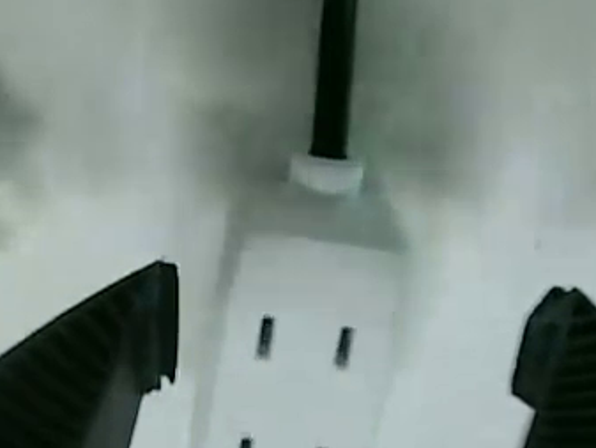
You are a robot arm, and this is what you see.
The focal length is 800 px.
How far away from the viewer does the white outlet socket at (301,349) sit in mm? Answer in a sentence.
The camera is separated from the white outlet socket at (301,349) by 134 millimetres.
Now find how far the white outlet socket at (301,349) is from the spot at (552,241). I need it in mm. Answer in a sentence.
The direct distance between the spot at (552,241) and the white outlet socket at (301,349) works out to 60 millimetres.
Where along the depth axis is the spot at (151,420), counting from the camera in mm? Answer in a sentence.
Looking through the camera, the spot at (151,420) is about 181 millimetres away.
